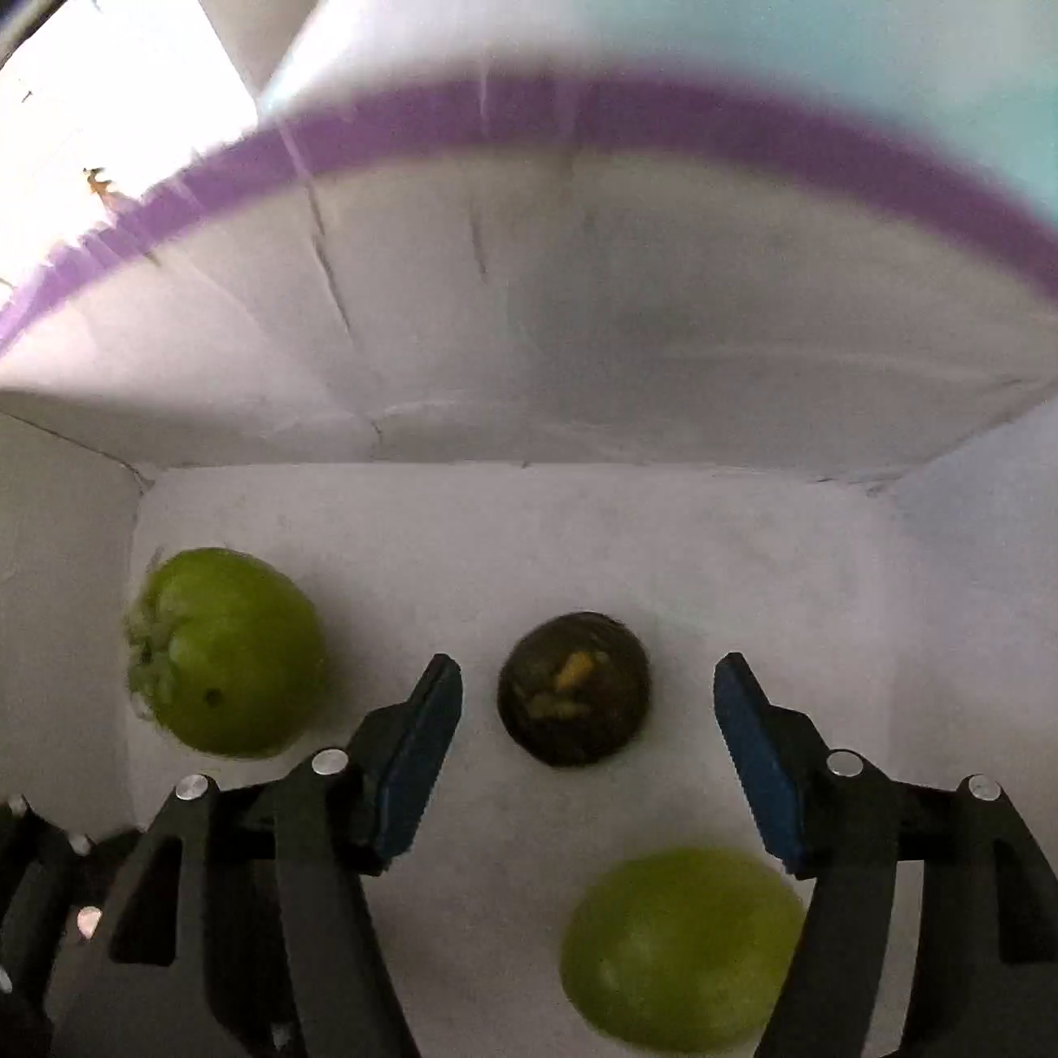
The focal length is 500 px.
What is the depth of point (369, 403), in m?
0.116
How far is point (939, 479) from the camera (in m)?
0.111
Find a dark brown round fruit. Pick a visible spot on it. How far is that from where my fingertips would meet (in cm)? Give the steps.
Where the fingertips would meet: pixel (593, 680), depth ≈ 12.9 cm
Dark brown round fruit: pixel (574, 684), depth ≈ 11.5 cm
Ahead = object depth - fingertip depth = 11.5 - 12.9 = -1.4 cm
Right of the fingertips ≈ -0.5 cm
Down from the fingertips ≈ -0.3 cm
Straight-line distance = √(ahead² + right² + down²) = √((-1.4)² + (-0.5)² + (-0.3)²) = 1.5 cm
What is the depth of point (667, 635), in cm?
13.8
